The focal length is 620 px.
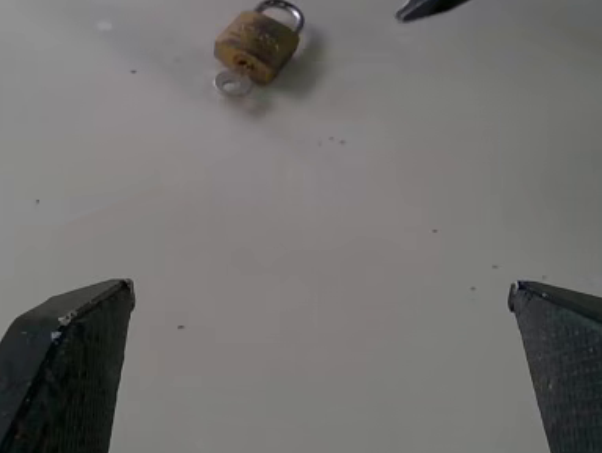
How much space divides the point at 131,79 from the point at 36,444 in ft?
0.54

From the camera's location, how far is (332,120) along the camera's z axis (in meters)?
0.21

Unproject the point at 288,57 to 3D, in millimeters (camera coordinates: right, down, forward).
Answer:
(-5, -61, 226)

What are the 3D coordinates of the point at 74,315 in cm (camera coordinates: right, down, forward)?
(-2.8, 1.1, 7.6)

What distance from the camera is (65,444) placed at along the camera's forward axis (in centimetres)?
6.8

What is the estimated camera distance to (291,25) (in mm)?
239

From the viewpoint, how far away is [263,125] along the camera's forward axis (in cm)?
20.6

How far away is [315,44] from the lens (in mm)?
235

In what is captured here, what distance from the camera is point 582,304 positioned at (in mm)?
86

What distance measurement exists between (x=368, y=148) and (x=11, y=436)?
16.7cm

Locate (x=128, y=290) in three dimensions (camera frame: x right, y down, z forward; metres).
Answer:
(-0.028, 0.010, 0.099)

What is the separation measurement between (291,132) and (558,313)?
0.13 meters

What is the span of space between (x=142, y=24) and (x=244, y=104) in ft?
0.17

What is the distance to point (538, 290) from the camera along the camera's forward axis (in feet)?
0.32

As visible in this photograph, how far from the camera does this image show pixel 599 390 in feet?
0.25

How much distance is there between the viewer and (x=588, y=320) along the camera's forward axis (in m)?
0.08
